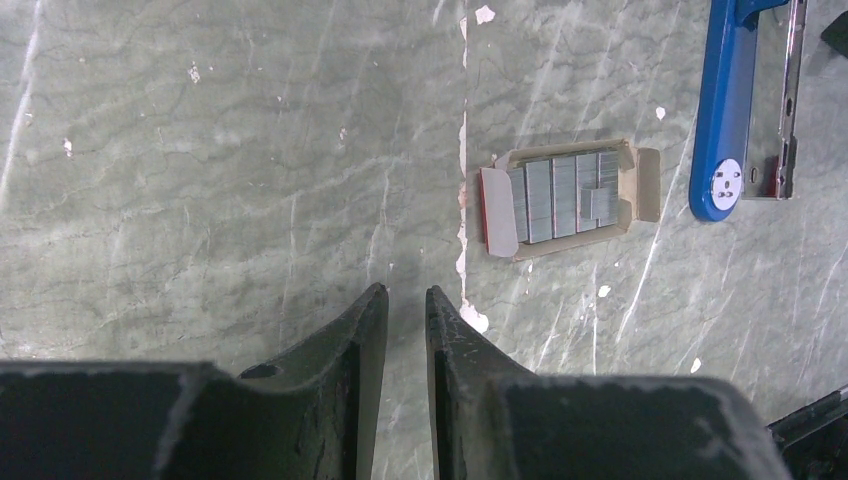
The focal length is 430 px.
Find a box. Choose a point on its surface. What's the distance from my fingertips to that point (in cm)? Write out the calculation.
Where the fingertips would meet: at (405, 293), depth ≈ 14.9 cm
Box: at (640, 189), depth ≈ 20.3 cm
Ahead = object depth − fingertip depth = 20.3 − 14.9 = 5.4 cm
Right of the fingertips ≈ 10.9 cm
Down from the fingertips ≈ -4.3 cm
Straight-line distance = √(ahead² + right² + down²) = √(5.4² + 10.9² + (-4.3)²) = 12.9 cm
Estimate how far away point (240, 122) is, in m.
0.13
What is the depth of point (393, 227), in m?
0.16
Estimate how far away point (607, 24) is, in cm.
19.3
